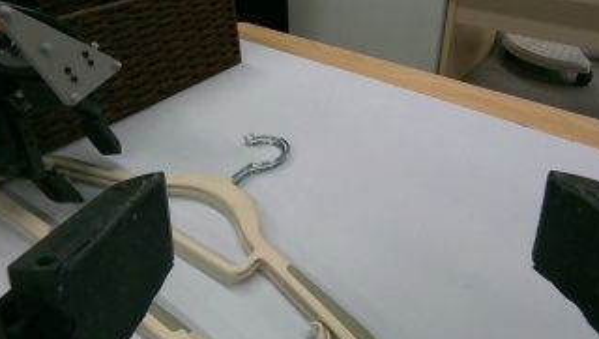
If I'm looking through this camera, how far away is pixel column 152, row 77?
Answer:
0.483 m
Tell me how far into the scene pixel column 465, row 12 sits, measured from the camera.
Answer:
1.399 m
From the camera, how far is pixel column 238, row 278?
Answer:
0.290 m
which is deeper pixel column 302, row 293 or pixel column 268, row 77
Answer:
pixel column 268, row 77
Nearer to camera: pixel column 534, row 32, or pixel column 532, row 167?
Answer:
pixel column 532, row 167
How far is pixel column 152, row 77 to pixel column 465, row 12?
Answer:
1.271 m
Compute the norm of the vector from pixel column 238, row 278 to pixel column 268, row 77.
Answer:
0.318 m
